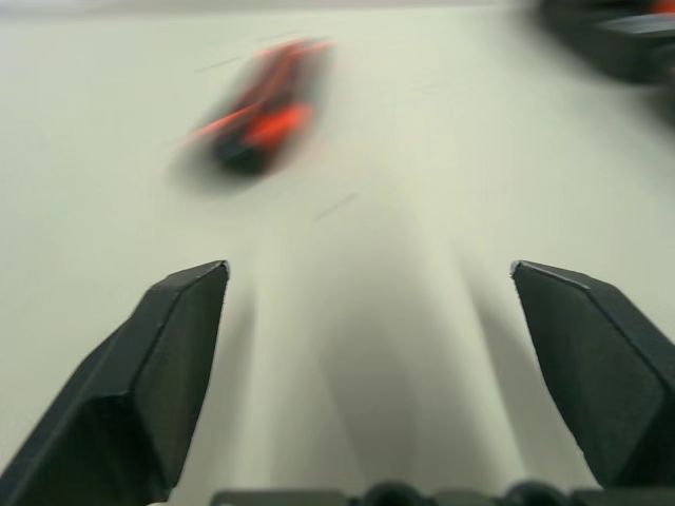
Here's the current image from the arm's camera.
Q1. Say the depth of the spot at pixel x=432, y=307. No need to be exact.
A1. 13 centimetres.

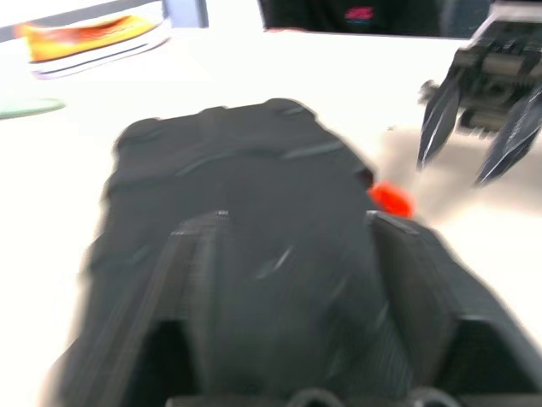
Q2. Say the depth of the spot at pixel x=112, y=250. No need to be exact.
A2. 17 centimetres.

